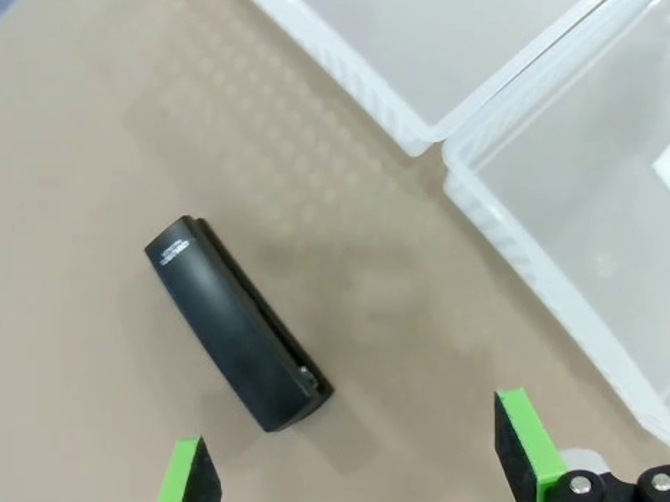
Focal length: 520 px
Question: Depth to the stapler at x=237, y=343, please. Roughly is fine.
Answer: About 23 centimetres.

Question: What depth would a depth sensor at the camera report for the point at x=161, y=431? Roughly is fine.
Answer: It's 27 centimetres away.

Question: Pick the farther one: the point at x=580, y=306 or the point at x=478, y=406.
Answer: The point at x=478, y=406 is the farther one.

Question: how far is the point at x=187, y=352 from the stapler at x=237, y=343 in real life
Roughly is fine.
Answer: Estimated: 6 centimetres.

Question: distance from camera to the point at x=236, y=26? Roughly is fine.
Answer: 29 centimetres from the camera.

